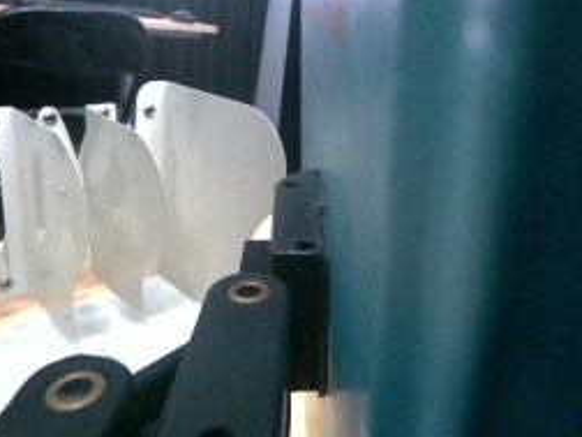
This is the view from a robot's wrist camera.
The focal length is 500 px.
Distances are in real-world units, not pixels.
Q1. distance from the point at column 174, row 68 to the point at column 165, row 70?
A1. approx. 4.4 cm

Q2. What margin of depth does the point at column 35, row 338 have over the point at column 329, row 280?
A2. approx. 26.1 cm

Q3. Would you say the point at column 135, row 209 lies more than 10 cm from where the camera is? (yes/no)
A3. yes

Q4. depth of the point at column 3, row 65
A4. approx. 111.0 cm

